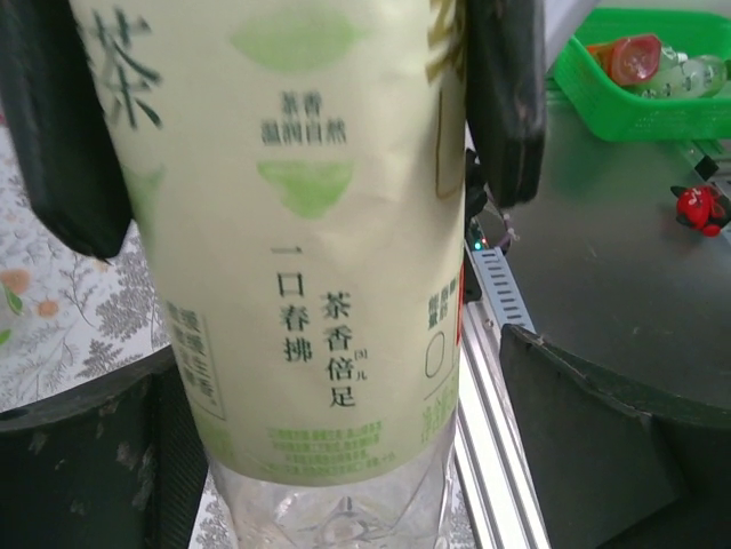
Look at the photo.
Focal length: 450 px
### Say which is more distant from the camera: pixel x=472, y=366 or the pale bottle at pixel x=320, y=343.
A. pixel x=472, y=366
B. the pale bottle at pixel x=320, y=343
A

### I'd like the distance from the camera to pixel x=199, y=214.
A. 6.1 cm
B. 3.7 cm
A

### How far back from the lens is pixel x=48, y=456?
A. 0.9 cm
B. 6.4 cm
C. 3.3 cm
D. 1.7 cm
B

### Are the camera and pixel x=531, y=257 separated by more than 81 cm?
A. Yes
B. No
B

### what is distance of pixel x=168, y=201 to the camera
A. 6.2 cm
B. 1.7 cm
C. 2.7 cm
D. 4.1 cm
A

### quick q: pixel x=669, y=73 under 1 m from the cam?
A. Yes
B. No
A

